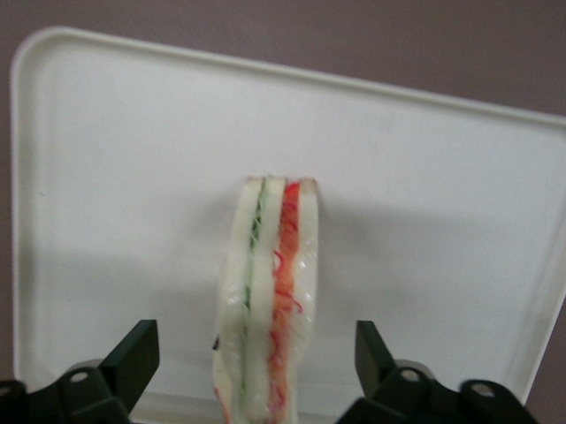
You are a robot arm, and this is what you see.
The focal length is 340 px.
[request] Along the approach vector, what's the offset from the TCP to the cream tray at x=133, y=177? Answer in meters.
[reply] Around 0.075 metres forward.
[request] Is 0.04 metres more than the distance from the fingertips to the sandwich at x=271, y=291? (yes/no)
[reply] Yes
[request] Does the end effector need a leftward or rightward shift to align with the cream tray at x=133, y=177?
[reply] For the cream tray at x=133, y=177, it's left.
[request] In the gripper's frame of reference, is the cream tray at x=133, y=177 up or down from the jaws' axis, and how much? Answer in meters.
[reply] I'd say 0.067 metres up.
